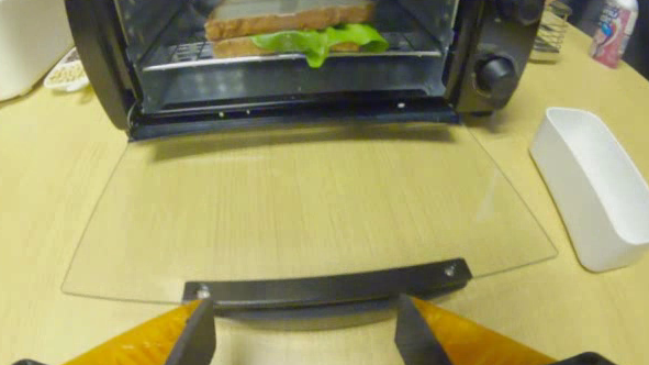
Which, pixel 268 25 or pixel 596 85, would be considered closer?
pixel 268 25

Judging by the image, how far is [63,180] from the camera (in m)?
0.250

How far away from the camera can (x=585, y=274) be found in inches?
7.91

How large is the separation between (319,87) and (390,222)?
0.132 metres

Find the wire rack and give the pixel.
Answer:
(180, 52)

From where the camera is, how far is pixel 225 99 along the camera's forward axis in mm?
257

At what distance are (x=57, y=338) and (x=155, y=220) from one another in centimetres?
12.1

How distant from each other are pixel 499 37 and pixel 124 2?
0.273 m

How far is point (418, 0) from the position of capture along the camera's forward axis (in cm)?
28.1

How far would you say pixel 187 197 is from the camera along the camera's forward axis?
241mm

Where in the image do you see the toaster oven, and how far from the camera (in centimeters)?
(301, 18), 21.4 centimeters

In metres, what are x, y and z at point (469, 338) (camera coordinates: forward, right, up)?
(0.106, 0.050, -0.062)

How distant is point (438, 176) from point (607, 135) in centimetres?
16.6

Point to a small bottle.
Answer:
(616,21)

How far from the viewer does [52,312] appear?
0.568 feet

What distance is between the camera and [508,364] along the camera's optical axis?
0.279 feet

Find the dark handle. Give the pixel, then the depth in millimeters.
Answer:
[328, 286], 168 millimeters

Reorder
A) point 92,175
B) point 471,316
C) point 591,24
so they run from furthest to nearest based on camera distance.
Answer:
point 591,24, point 92,175, point 471,316

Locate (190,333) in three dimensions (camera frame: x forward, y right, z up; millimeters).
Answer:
(111, -46, -62)

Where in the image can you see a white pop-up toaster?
(8, 35)

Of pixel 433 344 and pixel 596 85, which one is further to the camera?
pixel 596 85

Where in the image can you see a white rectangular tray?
(600, 190)

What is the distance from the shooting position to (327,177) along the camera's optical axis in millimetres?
255
